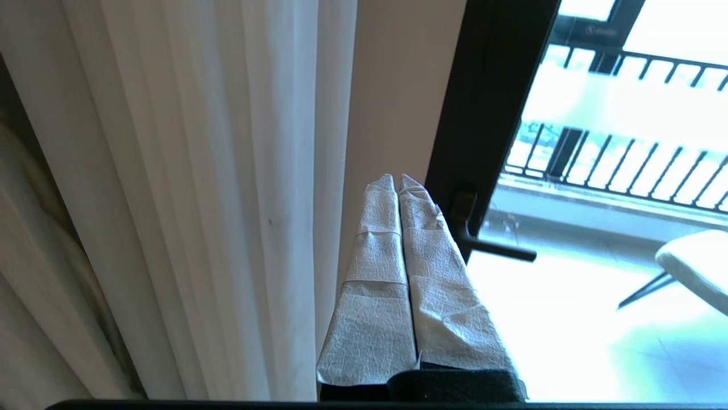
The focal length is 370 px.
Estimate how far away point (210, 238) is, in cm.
35.6
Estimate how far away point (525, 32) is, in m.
0.415
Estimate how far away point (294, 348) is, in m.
0.490
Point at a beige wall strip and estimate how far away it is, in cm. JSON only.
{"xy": [392, 86], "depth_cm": 41.7}
